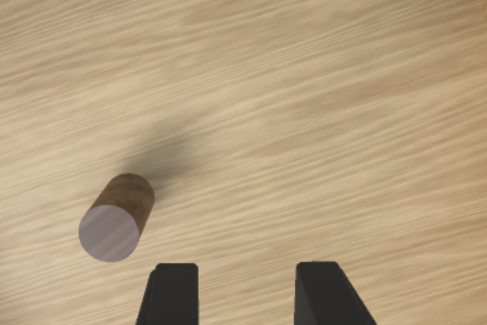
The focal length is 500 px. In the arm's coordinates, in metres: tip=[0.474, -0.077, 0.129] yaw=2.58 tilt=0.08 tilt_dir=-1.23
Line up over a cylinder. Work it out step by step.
Cylinder: at (117, 218)
Spot straight below the gripper: (238, 155)
Error right in the picture ≈ -0.045 m
Error up in the picture ≈ -0.014 m
Picture right, in the arm's axes = (cos(yaw), sin(yaw)) = (cos(2.58), sin(2.58)) = (-0.846, 0.533)
Picture up, in the arm's axes = (-sin(yaw), cos(yaw)) = (-0.533, -0.846)
Move = error right · picture right + error up · picture up = -0.045 · (-0.846, 0.533) + (-0.014) · (-0.533, -0.846) = (0.046, -0.012) m
Target = tip + move = (0.474, -0.077) + (0.046, -0.012) = (0.520, -0.089) m
Distance to move = √(0.046² + (-0.012)²) = 0.048 m
Lined up before moving (within 0.02 m)? 0.048 ≥ 0.02, so no
